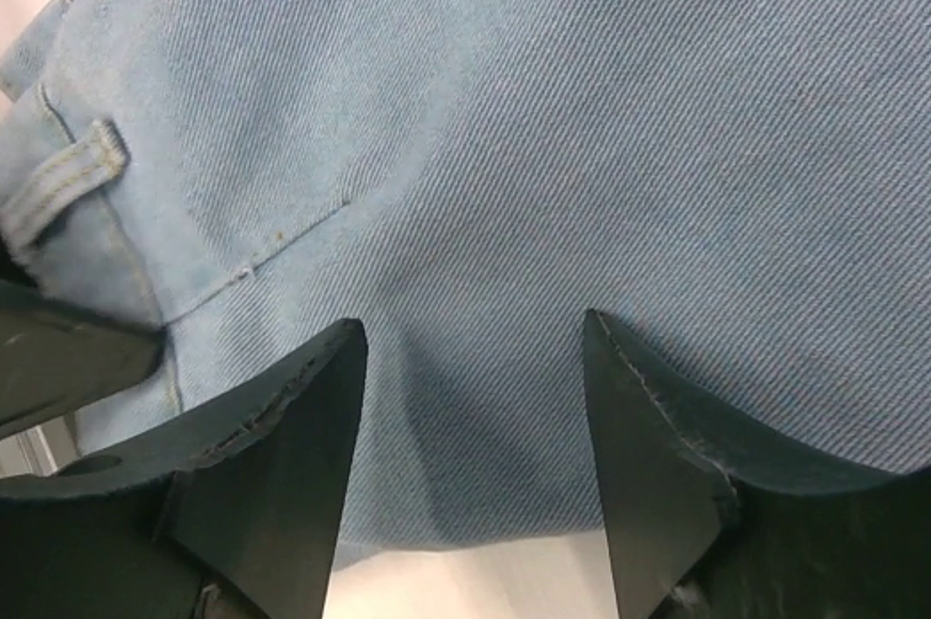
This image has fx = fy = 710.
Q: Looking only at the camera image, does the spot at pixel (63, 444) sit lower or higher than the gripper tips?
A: Lower
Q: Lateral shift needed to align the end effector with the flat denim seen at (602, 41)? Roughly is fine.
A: 1 inch right
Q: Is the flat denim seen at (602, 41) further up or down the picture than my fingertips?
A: Up
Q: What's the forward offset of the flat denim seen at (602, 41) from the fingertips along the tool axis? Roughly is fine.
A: Roughly 1 inch
